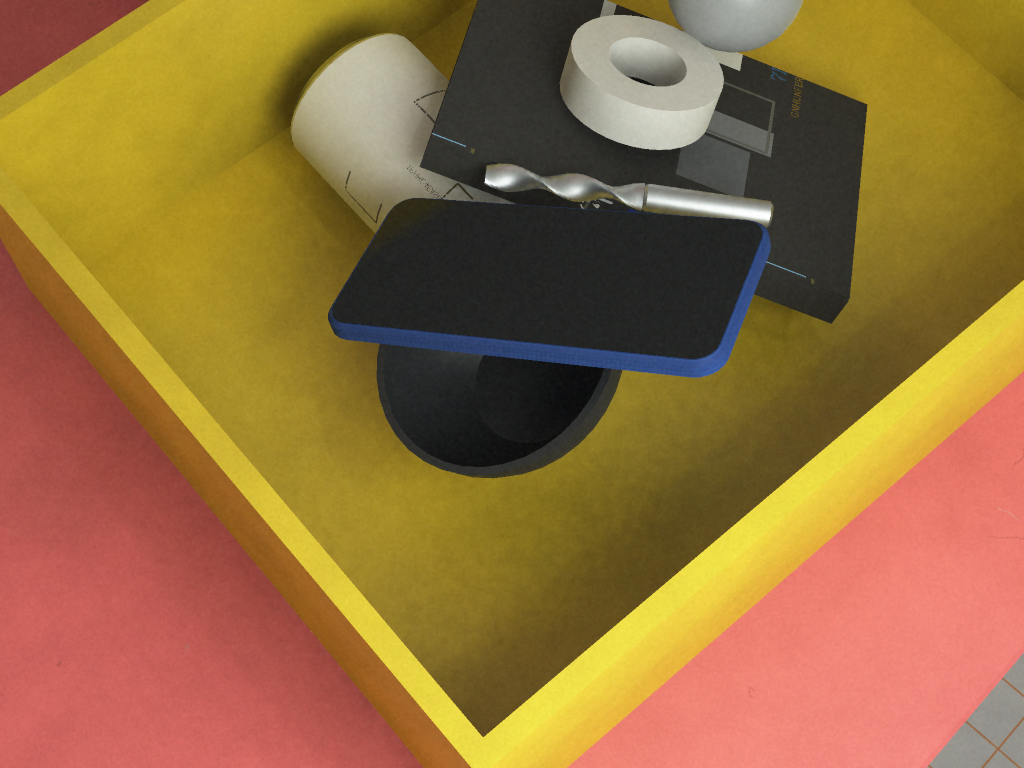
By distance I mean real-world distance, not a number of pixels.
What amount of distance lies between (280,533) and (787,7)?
0.970 ft

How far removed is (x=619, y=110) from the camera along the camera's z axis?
0.634 m

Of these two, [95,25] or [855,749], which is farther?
[95,25]

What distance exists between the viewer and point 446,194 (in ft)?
2.115

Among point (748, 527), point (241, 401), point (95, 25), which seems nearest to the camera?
point (748, 527)

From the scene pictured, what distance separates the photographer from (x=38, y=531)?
658mm

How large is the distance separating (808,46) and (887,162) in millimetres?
68

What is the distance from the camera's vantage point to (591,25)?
66.2 cm

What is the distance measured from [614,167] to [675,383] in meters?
0.096

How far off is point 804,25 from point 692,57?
0.118 m

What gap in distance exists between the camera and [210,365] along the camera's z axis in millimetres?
685

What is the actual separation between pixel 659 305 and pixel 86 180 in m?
0.250

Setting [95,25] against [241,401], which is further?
[95,25]

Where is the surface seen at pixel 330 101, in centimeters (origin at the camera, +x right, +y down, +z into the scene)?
(-7.3, -11.4, 66.6)

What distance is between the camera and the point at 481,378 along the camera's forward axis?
25.16 inches

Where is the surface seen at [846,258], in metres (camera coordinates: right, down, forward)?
(0.133, -0.050, 0.657)

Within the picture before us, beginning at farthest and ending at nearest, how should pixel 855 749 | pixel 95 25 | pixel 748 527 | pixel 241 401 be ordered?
pixel 95 25 → pixel 241 401 → pixel 855 749 → pixel 748 527

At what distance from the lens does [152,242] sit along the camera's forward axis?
70.8 centimetres

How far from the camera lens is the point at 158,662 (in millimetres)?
636

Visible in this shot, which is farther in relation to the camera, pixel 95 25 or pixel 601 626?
pixel 95 25

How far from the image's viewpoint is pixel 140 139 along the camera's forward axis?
2.174 feet

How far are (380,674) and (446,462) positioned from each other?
0.085 meters

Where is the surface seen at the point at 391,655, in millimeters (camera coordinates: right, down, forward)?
(-38, 85, 515)
